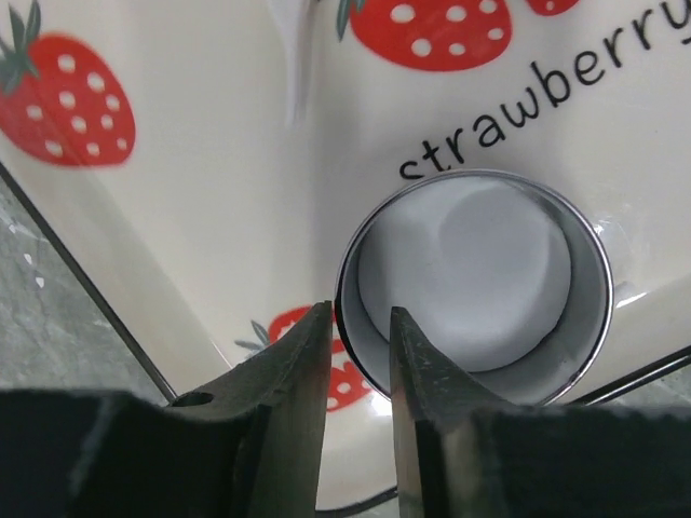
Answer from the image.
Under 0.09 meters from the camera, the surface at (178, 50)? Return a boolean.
False
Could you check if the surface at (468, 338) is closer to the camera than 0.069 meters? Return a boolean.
False
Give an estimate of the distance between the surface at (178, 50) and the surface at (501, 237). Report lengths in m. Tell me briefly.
About 0.132 meters apart.
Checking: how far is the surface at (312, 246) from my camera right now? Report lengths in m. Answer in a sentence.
The surface at (312, 246) sits about 0.179 meters away.
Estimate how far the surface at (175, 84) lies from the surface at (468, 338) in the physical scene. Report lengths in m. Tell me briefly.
About 0.141 meters, straight-line.
